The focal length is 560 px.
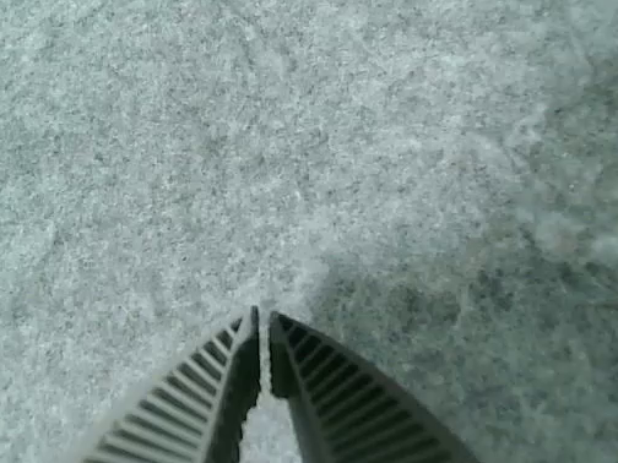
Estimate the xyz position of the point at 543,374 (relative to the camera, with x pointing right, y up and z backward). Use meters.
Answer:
(0.059, -0.036, -0.143)

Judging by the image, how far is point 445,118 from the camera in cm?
16.2

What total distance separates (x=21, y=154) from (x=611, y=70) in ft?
0.64

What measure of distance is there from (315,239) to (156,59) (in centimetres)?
8.8

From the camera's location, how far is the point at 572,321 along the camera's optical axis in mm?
143

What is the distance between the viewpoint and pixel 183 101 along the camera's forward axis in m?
0.19

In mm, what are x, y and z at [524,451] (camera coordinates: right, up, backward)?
(54, -55, -141)

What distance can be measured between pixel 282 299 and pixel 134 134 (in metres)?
0.08

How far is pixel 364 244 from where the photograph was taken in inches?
6.37

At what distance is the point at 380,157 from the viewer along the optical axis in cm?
16.5

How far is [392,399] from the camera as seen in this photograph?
3.89 inches

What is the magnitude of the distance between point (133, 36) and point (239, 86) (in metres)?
0.05

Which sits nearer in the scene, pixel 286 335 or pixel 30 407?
pixel 286 335

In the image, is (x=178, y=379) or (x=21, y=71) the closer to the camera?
(x=178, y=379)

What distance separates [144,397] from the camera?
9.9cm

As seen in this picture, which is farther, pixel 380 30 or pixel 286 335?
pixel 380 30

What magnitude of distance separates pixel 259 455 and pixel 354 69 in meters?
0.12

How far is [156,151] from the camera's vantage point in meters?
0.19

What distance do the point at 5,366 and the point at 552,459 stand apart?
171 millimetres

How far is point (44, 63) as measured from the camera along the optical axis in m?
0.21

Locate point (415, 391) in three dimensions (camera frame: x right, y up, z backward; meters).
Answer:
(0.028, -0.043, -0.151)
